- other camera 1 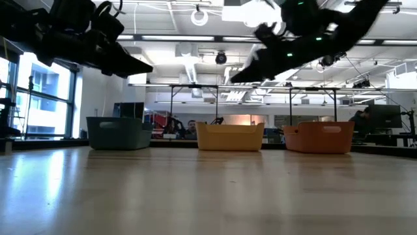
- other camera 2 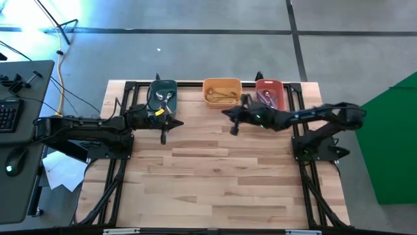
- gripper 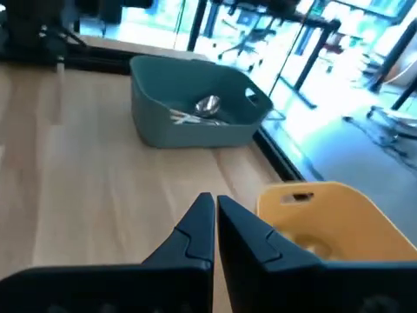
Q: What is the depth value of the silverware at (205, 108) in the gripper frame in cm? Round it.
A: 48 centimeters
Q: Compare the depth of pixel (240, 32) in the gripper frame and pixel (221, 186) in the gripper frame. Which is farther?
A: pixel (240, 32) in the gripper frame
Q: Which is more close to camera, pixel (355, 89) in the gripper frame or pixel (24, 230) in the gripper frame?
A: pixel (24, 230) in the gripper frame
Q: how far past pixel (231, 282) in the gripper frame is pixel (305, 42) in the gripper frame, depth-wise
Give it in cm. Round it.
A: 344 centimeters
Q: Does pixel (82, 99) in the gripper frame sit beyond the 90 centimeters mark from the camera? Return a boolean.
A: false
